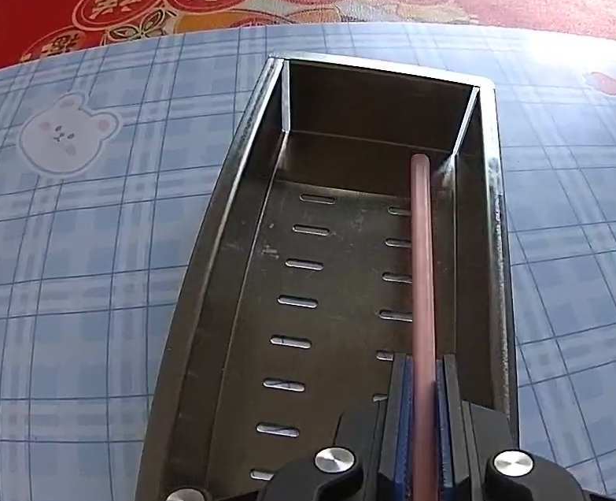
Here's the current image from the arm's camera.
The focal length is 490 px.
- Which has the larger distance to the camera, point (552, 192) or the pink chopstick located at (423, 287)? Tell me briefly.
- point (552, 192)
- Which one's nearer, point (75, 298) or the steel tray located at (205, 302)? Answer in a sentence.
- It's the steel tray located at (205, 302).
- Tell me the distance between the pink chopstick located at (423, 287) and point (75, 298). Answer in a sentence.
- I'd say 135 millimeters.
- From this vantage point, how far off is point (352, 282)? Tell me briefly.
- Around 181 millimeters.
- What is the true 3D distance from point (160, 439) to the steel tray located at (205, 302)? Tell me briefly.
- Best guess: 42 millimeters.
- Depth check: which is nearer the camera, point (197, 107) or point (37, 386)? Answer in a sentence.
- Point (37, 386) is nearer.
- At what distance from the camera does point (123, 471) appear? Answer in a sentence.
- That's 145 millimeters.
